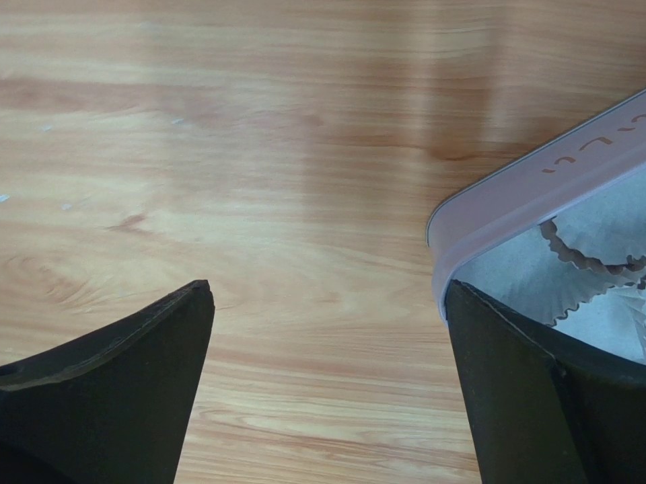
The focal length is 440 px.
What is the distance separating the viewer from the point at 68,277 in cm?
24.6

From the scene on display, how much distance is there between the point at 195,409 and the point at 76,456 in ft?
0.717

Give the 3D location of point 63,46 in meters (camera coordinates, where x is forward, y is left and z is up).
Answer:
(0.192, 0.115, 0.087)

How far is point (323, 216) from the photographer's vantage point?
0.677 feet

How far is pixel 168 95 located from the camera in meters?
0.194

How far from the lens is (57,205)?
0.228 metres

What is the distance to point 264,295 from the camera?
230 millimetres

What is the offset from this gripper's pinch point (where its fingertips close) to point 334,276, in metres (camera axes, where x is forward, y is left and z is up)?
(0.069, -0.005, -0.001)

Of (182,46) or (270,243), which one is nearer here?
(182,46)

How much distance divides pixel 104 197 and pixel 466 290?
183 millimetres

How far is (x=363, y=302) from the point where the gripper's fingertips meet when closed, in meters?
0.077

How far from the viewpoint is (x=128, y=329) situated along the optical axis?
0.099 metres

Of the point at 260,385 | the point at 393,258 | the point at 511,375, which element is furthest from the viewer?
the point at 260,385

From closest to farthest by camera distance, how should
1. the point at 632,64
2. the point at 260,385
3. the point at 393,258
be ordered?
the point at 632,64 → the point at 393,258 → the point at 260,385

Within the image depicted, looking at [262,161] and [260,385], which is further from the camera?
[260,385]

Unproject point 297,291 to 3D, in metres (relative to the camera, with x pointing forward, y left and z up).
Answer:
(0.226, 0.013, -0.026)

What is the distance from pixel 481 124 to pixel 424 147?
2.5 centimetres

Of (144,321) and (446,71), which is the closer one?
(144,321)

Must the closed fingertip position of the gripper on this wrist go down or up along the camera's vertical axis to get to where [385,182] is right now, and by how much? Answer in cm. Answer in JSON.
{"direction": "up", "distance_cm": 4.3}

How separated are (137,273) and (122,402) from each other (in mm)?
164

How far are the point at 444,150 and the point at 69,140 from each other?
0.583 feet

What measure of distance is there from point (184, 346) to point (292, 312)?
0.374 feet

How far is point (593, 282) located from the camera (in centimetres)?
18.4

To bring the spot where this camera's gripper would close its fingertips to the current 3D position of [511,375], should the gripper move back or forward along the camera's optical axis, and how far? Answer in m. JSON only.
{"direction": "back", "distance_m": 0.057}

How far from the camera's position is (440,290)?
14.8 cm

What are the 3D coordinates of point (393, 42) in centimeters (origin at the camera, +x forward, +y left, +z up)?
(17.1, -2.8, 7.9)

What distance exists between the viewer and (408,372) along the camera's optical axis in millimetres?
236
